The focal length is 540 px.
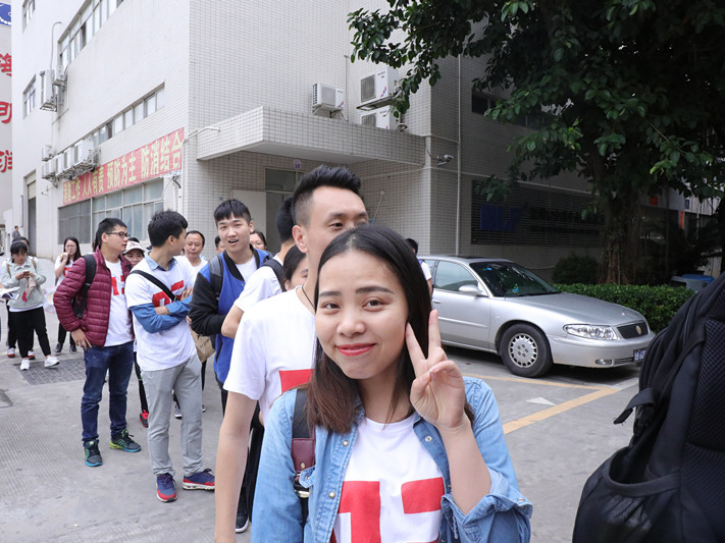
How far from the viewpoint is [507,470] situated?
3.92ft

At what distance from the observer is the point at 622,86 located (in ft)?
25.4

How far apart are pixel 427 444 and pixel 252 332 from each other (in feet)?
2.80

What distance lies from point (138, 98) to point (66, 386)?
32.5 feet

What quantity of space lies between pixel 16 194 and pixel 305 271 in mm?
30926

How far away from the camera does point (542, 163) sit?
1129 cm

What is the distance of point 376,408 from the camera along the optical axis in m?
1.29

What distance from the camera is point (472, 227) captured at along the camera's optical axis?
44.5 ft

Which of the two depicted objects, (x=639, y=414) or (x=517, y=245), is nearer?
(x=639, y=414)

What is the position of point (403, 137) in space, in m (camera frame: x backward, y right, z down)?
(-12.14, 0.92, -3.02)

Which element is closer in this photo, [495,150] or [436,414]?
[436,414]

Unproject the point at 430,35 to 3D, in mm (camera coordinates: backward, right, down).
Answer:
(-9915, 1253, -4340)

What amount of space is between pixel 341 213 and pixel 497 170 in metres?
13.1

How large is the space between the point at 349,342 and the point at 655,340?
36.5 inches

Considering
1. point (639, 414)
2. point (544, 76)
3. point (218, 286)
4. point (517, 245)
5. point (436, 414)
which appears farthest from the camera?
point (517, 245)

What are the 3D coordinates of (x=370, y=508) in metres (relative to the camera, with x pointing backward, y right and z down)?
(-1.18, 0.02, 0.52)

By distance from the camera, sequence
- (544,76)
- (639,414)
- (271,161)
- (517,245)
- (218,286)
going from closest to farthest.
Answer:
(639,414) → (218,286) → (544,76) → (271,161) → (517,245)

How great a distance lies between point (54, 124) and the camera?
69.0ft

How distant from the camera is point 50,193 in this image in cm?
2146

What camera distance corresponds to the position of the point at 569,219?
16.4 meters

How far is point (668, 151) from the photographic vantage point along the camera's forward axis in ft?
24.4

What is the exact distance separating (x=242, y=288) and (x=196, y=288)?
277 mm

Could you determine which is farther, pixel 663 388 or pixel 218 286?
pixel 218 286
